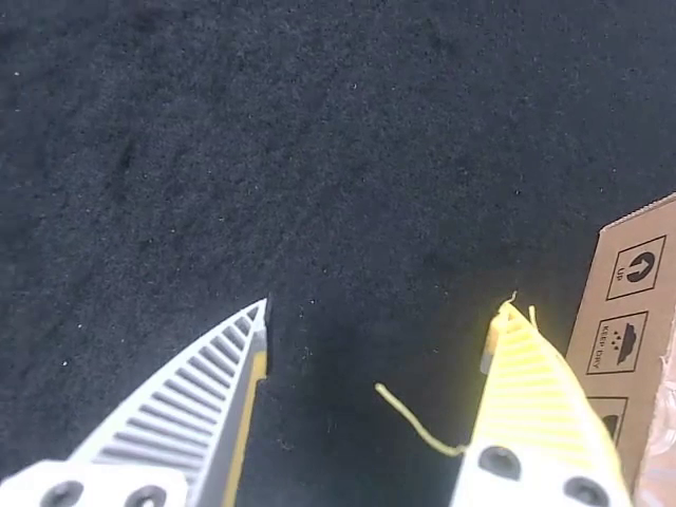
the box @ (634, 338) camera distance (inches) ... 7
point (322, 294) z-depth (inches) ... 7
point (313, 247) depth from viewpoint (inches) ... 7
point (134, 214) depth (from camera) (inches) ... 7
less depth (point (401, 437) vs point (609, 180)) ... point (401, 437)
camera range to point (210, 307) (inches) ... 7
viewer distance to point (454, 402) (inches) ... 7
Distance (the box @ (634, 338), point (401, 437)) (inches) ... 3
